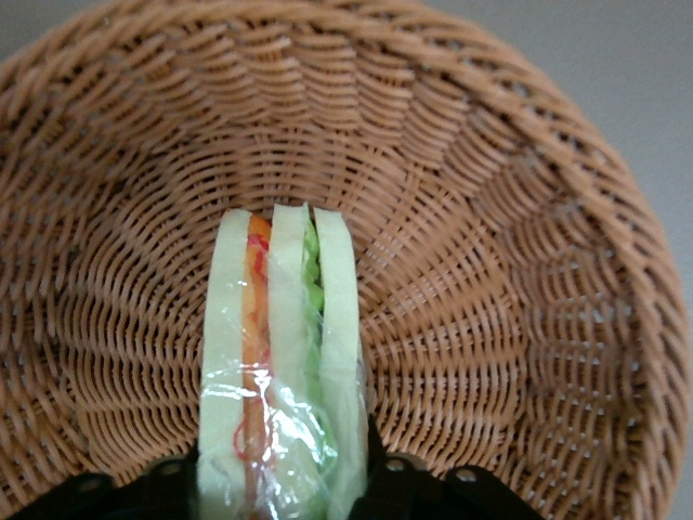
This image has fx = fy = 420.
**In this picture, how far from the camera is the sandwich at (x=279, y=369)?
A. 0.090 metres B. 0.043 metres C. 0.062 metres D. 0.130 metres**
D

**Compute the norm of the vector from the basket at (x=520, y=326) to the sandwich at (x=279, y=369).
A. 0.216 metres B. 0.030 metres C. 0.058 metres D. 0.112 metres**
D

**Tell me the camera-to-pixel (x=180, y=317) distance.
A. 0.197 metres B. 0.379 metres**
A

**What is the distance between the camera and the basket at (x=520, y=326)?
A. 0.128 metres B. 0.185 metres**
B

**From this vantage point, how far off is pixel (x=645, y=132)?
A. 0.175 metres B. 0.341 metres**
A

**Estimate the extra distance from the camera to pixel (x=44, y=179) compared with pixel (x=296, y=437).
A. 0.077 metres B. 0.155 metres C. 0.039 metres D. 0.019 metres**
C

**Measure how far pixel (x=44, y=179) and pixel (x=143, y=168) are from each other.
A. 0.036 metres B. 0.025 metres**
A

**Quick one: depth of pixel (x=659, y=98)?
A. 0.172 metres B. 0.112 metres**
A

